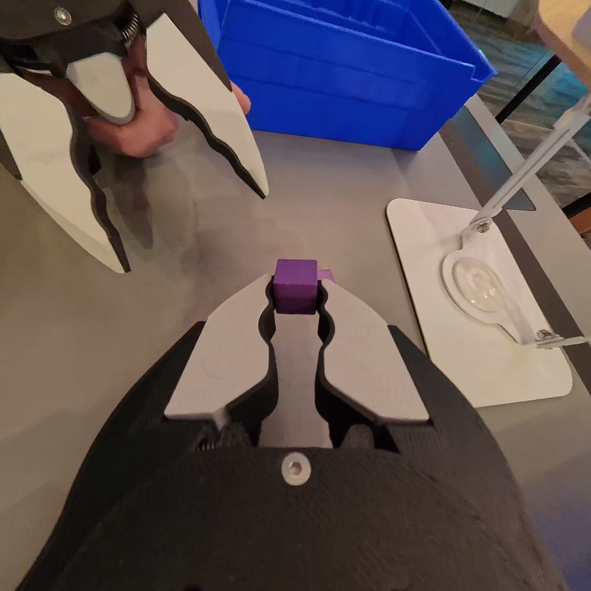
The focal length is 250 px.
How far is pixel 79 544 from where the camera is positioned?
0.142 feet

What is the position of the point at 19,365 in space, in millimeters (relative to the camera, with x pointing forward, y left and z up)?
(141, 157, -40)

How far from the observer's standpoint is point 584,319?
0.300 metres

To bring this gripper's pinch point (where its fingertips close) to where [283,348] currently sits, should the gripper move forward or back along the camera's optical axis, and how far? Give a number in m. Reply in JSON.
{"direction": "forward", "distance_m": 0.042}

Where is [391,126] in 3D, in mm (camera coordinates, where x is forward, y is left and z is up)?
(307, -118, 209)

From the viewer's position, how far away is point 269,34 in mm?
200

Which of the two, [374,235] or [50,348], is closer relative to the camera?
[50,348]

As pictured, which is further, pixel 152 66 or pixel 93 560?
pixel 152 66

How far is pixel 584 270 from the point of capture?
34.5cm

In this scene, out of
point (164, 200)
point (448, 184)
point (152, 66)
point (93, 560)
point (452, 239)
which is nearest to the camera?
point (93, 560)

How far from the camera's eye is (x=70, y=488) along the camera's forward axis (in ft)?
0.416

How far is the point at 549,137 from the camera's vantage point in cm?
18.8

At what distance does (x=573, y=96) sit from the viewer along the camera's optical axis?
139.92 inches

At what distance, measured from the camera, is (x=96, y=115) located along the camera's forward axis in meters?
0.157

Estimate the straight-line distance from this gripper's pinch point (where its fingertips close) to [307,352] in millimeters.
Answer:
69

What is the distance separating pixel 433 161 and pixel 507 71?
4.808 metres

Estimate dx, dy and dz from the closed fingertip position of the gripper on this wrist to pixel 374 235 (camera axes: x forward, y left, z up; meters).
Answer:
(0.118, -0.083, 0.057)

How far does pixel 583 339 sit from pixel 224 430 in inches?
11.02

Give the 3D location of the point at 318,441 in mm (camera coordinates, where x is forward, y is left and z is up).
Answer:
(167, -15, -99)

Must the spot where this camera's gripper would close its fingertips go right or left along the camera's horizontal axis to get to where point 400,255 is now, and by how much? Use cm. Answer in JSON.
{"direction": "right", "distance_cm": 10.7}

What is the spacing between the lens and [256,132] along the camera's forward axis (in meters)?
0.280

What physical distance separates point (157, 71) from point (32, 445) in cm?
20.2

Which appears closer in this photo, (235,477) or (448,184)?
(235,477)

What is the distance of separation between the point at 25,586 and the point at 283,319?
163 millimetres

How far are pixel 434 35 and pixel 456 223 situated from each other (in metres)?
0.253

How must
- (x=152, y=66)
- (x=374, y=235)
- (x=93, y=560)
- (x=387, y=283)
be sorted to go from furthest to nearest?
(x=374, y=235) → (x=387, y=283) → (x=152, y=66) → (x=93, y=560)

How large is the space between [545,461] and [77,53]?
0.413 metres
